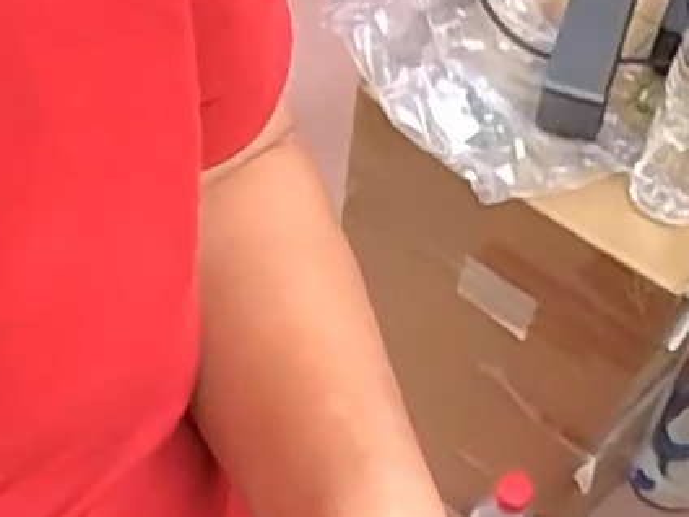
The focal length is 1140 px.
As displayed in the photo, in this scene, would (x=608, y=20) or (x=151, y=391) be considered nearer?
(x=151, y=391)

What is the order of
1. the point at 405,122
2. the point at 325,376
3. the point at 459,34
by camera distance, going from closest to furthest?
1. the point at 325,376
2. the point at 405,122
3. the point at 459,34

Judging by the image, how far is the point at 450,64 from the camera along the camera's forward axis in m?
0.886

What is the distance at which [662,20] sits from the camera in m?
0.906

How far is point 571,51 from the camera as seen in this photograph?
836 mm

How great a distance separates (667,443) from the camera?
1193 mm

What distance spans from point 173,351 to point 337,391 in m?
0.054

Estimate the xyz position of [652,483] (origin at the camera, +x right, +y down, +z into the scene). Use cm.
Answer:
(32.8, 24.0, 118.1)

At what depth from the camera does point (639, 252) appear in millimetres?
780

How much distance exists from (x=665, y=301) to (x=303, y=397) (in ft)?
1.723

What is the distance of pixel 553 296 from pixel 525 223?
66 millimetres

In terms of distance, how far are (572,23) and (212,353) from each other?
58.1 centimetres

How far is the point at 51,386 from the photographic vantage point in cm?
29.0

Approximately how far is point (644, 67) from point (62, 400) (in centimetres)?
72.0

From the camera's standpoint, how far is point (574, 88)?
82.1 cm

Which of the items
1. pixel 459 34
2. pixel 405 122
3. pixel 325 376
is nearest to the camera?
pixel 325 376

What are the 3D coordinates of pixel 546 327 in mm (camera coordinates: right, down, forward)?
(157, 53, 872)

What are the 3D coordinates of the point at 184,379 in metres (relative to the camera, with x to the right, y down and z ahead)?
(-0.047, 0.036, 0.341)

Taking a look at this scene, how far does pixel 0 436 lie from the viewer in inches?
11.17

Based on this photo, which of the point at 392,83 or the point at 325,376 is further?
the point at 392,83

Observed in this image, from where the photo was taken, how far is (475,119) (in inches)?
33.46

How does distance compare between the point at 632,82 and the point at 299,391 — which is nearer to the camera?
the point at 299,391

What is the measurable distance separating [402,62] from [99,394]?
59.7 centimetres
